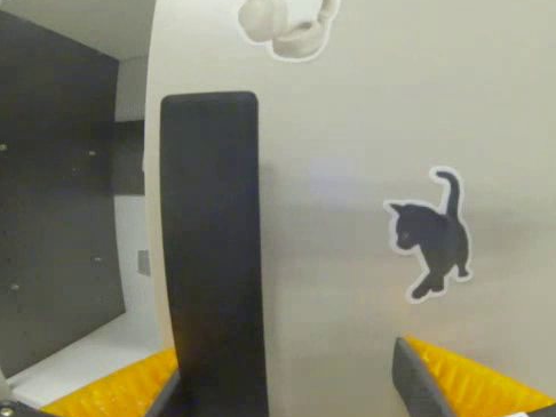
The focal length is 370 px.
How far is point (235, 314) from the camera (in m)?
0.113
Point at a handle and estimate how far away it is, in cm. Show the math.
Pixel: (212, 265)
Opposite edges: (163, 270), (261, 266)
Size in pixels = √((261 - 163)² + (270 - 266)²) = 98 px
Actual size ≈ 3.2 cm
Distance = focal length · actual size / size in pixels = 370 · 3.2 / 98 = 12.1 cm
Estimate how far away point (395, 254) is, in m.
0.140
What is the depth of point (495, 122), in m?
0.135
